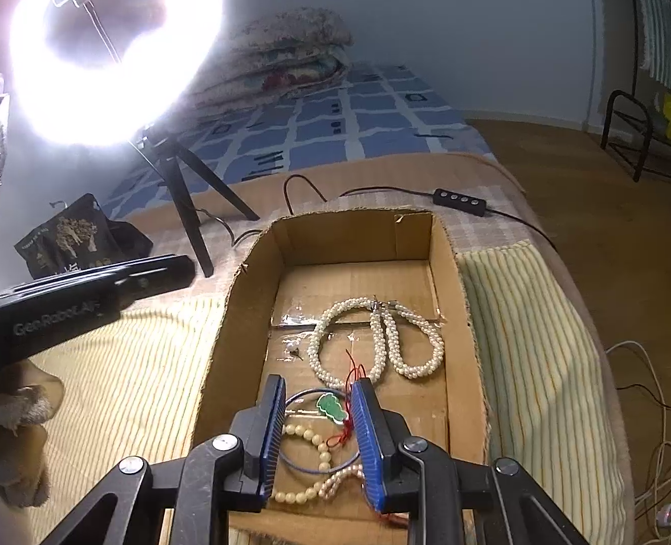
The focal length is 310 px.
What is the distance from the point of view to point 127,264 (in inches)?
5.02

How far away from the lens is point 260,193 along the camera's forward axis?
47.2 cm

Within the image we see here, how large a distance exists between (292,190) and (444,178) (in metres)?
0.23

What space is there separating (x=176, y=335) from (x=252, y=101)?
91.7 centimetres

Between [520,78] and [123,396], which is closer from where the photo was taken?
[123,396]

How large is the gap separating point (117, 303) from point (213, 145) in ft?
2.58

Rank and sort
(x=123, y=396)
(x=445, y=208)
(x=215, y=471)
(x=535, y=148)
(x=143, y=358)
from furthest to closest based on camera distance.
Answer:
(x=535, y=148)
(x=445, y=208)
(x=143, y=358)
(x=123, y=396)
(x=215, y=471)

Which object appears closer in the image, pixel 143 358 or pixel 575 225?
pixel 143 358

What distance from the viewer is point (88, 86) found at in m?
0.22

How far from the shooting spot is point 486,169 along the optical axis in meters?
0.43

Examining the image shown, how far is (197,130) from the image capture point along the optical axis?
0.91 meters

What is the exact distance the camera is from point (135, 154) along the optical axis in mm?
888

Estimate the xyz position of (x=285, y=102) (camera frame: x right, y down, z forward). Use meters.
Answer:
(-0.153, -0.560, 0.906)

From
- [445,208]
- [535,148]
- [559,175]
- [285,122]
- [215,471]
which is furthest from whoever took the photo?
[535,148]

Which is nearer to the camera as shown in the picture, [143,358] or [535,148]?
[143,358]

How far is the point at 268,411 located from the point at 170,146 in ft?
1.11

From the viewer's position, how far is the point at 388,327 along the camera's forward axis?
0.828 ft

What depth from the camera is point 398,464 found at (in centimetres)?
6.7

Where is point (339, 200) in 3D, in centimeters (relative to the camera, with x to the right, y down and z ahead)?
(0.6, -9.8, 41.7)

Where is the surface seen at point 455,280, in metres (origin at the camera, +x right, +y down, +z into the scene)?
(0.090, 0.005, 0.221)

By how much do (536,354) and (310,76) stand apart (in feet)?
3.30

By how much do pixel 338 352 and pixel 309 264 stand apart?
0.11m

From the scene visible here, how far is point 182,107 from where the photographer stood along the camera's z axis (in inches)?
35.56
